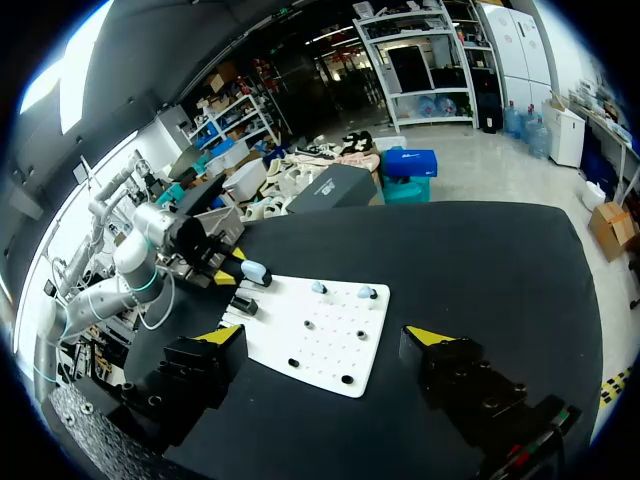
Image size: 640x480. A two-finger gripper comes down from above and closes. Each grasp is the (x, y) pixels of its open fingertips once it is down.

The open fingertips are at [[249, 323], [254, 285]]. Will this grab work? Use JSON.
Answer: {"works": false, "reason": "blocked"}

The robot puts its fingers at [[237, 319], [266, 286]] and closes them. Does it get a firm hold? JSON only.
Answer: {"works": false, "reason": "blocked"}

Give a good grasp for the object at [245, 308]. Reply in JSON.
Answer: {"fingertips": [[240, 322], [256, 295]]}

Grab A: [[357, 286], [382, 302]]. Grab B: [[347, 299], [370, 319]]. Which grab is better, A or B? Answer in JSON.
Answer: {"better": "A", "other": "misses"}

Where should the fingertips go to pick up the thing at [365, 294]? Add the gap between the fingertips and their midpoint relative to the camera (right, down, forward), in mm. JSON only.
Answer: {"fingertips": [[367, 309], [370, 279]], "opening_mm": 48, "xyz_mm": [62, 60, 286]}

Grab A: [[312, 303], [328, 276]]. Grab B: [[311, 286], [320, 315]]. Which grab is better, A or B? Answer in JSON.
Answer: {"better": "A", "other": "slips"}

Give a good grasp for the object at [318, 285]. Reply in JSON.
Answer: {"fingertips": [[315, 299], [325, 280]]}

